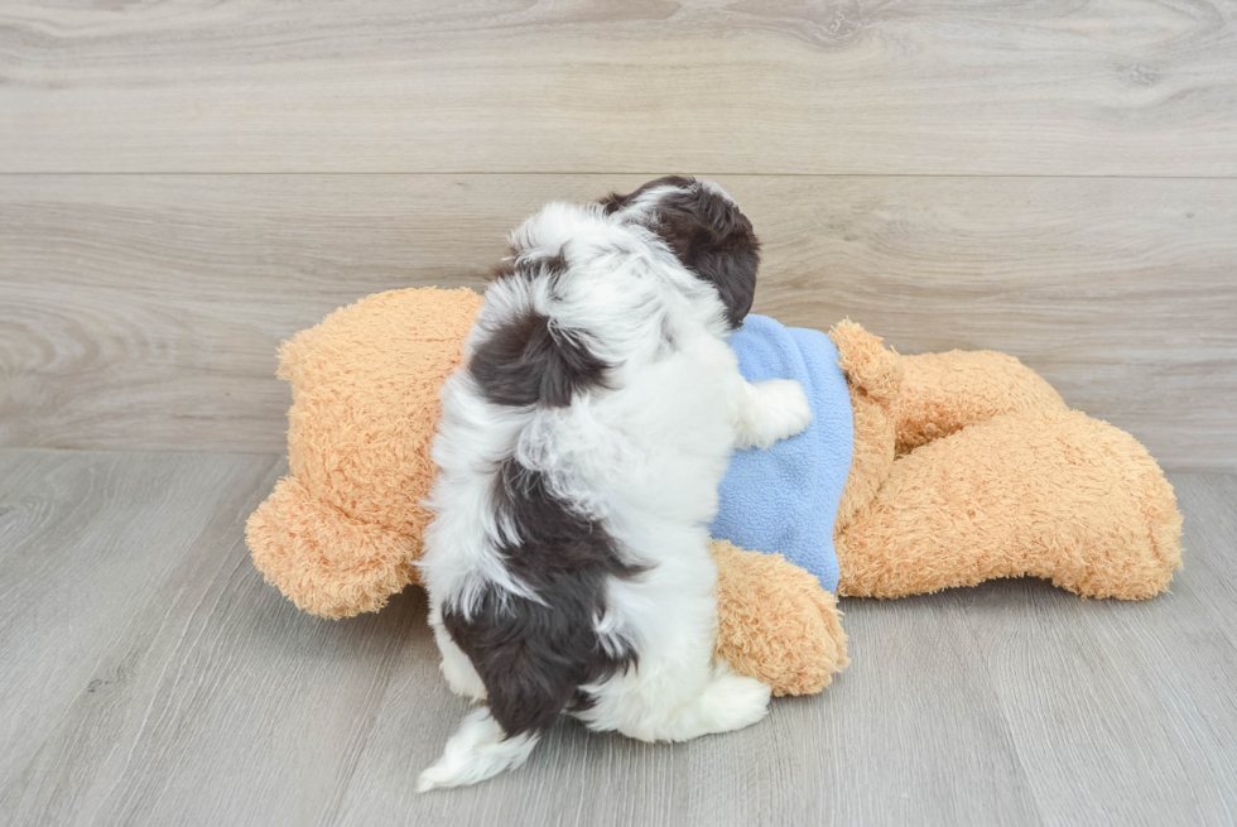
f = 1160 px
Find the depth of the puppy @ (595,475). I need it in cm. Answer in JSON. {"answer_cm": 50.6}
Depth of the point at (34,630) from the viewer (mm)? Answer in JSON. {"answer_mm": 643}
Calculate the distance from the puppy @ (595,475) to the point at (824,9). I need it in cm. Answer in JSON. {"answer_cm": 31.9}
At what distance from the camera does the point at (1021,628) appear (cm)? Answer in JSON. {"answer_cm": 62.2}
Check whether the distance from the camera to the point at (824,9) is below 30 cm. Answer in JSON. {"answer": false}
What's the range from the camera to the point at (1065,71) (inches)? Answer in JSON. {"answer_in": 26.1}
